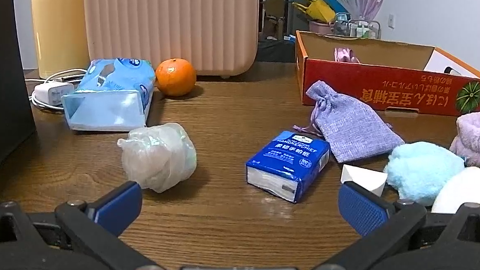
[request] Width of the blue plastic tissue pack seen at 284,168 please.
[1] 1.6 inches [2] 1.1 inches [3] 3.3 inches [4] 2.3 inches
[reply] 4
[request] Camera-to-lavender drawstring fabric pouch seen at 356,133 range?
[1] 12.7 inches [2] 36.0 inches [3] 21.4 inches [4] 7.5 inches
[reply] 1
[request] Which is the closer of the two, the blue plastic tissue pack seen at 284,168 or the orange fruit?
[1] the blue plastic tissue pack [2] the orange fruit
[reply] 1
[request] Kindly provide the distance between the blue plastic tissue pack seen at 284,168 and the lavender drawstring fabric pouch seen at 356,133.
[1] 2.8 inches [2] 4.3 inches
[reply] 2
